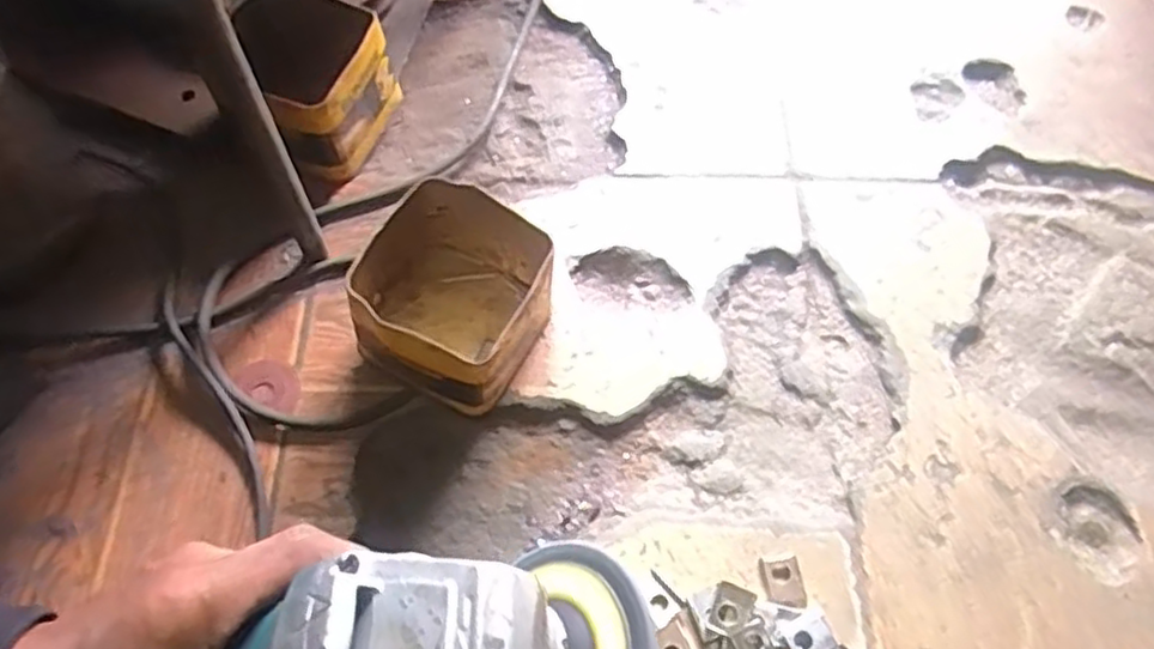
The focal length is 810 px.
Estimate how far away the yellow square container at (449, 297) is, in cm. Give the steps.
Edge pixels: (506, 206), (397, 379)
Real span ~ 14.7 cm
Span in the image = sqrt((506 - 397)**2 + (379 - 206)**2) = 204 px
Depth = focal length * real span / span in the image = 810 * 14.7 / 204 = 58.4 cm
